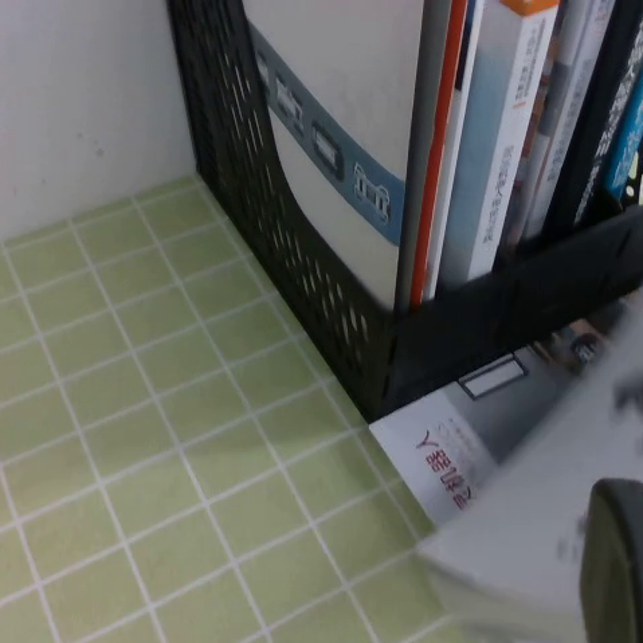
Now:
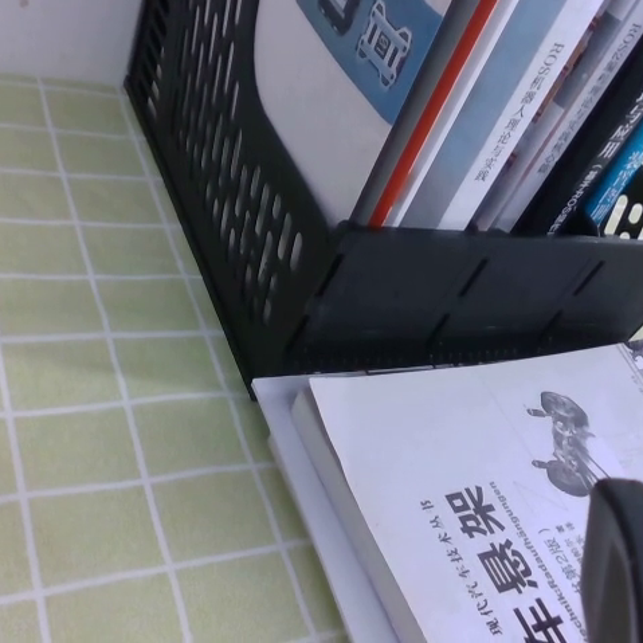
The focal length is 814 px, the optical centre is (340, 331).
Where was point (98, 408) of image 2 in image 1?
[263, 478]
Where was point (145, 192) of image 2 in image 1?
[243, 270]
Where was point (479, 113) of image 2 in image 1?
[466, 202]
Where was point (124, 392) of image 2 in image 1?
[276, 458]
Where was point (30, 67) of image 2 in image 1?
[123, 190]
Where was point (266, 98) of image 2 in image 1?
[305, 208]
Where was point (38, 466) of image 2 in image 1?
[237, 537]
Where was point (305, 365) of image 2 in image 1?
[403, 396]
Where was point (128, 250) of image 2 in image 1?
[245, 331]
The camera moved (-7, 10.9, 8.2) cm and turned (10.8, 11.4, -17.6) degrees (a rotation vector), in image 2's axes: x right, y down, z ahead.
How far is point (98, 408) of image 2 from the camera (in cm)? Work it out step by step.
Same point in image 1: (263, 478)
Lens distortion: small
With the camera's turn undone = (263, 478) rotated by (-10.8, -11.4, 17.6) degrees = (17, 593)
Disparity in y = 593 − 408 = 185 px
Pixels from centre = 593 − 331 = 262 px
Depth = (focal length × move down − pixels from centre × move ahead) / disparity = (814 × 10.9 − 262 × 8.2) / 185 = (8872.6 − 2148.4) / 185 = 6724.2 / 185 = 36.3 cm
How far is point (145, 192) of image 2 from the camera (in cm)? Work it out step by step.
Same point in image 1: (243, 270)
Lens distortion: small
With the camera's turn undone = (243, 270) rotated by (-10.8, -11.4, 17.6) degrees = (75, 369)
Disparity in y = 369 − 192 = 177 px
Pixels from centre = 369 − 331 = 38 px
Depth = (focal length × move down − pixels from centre × move ahead) / disparity = (814 × 10.9 − 38 × 8.2) / 177 = (8872.6 − 311.6) / 177 = 8561 / 177 = 48.4 cm
